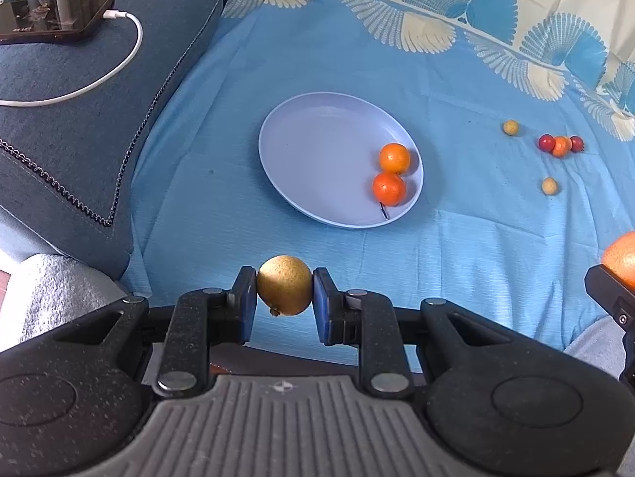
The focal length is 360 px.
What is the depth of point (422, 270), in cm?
35.6
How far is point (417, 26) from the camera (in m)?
0.594
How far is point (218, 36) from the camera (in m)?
0.520
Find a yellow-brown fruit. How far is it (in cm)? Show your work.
Position in the image: (284, 285)
Endpoints: (284, 255), (284, 315)
Apparent size = 315 - 255 = 60 px
True size ≈ 2.3 cm
Depth = focal length * true size / apparent size = 360 * 2.3 / 60 = 13.8 cm
